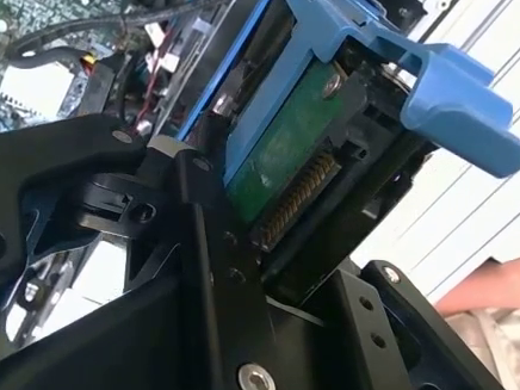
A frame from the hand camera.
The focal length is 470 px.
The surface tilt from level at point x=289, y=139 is 85 deg.
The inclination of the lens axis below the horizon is 55 deg.
